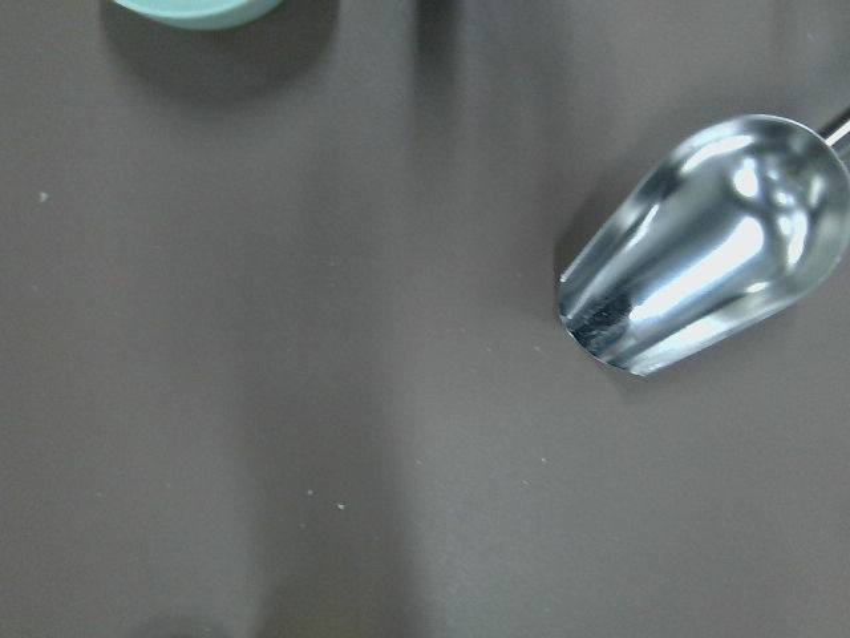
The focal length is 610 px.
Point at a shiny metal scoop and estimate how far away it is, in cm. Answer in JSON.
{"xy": [736, 226], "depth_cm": 31.2}
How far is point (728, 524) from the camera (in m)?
0.343
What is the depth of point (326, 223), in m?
0.344
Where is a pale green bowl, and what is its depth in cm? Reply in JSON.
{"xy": [202, 20], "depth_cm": 30.1}
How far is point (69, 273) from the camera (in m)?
0.350
